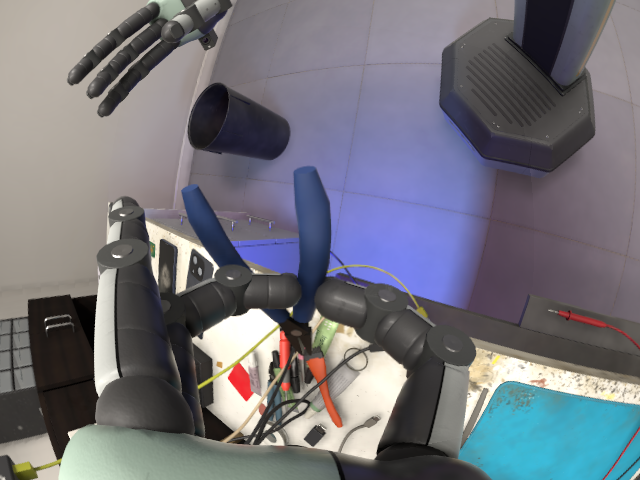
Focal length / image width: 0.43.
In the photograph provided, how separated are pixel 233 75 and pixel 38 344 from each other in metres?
1.77

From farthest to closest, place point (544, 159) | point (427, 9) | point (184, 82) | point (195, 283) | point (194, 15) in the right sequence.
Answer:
point (184, 82)
point (427, 9)
point (544, 159)
point (195, 283)
point (194, 15)

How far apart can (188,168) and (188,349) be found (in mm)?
1968

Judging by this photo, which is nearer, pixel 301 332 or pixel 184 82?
pixel 301 332

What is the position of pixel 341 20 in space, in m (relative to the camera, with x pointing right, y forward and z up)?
(0.111, 1.091, 1.136)

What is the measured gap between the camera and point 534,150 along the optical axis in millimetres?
561

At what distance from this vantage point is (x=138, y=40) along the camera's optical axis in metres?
0.17

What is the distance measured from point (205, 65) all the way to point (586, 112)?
7.048 feet

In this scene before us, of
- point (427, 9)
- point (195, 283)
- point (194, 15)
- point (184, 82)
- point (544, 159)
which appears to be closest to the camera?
point (194, 15)

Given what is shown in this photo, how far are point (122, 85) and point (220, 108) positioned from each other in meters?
1.11

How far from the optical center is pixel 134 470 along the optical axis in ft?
0.06

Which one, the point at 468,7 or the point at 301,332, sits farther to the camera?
the point at 468,7

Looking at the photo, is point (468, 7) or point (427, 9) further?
point (427, 9)

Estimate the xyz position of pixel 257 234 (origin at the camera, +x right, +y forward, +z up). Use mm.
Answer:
(-233, 1001, 21)

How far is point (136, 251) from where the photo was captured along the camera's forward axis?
0.223ft

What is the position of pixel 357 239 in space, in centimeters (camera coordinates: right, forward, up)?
(15.4, 111.4, 0.2)

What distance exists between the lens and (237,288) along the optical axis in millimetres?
102

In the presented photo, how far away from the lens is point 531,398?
186 millimetres

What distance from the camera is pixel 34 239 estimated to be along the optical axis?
36.09 inches

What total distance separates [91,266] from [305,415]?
1.69 meters

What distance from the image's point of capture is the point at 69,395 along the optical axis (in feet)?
1.12

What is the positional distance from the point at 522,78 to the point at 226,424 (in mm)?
1144

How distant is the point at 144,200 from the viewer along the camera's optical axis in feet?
4.99
